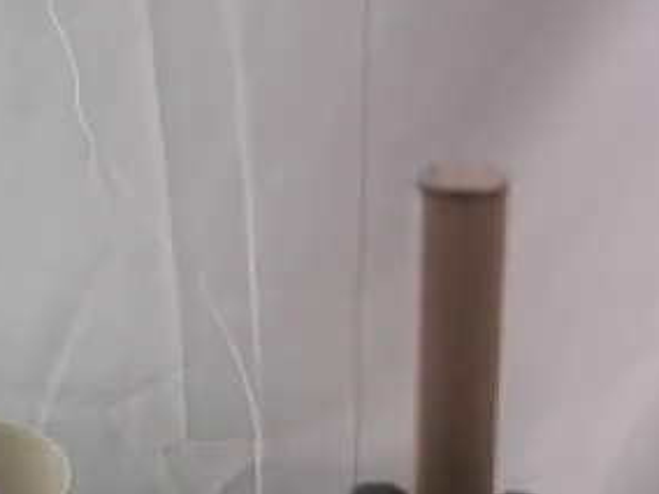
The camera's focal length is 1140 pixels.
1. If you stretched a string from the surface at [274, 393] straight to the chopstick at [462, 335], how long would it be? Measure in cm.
48.2 cm
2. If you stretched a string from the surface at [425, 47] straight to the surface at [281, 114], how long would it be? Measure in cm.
8.1 cm
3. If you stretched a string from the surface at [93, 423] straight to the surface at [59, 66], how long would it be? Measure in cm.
19.6 cm
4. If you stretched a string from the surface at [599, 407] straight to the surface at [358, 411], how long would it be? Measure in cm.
12.6 cm
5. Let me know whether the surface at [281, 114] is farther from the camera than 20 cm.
yes
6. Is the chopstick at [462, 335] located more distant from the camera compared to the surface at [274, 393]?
no
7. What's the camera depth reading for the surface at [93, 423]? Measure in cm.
63.6 cm
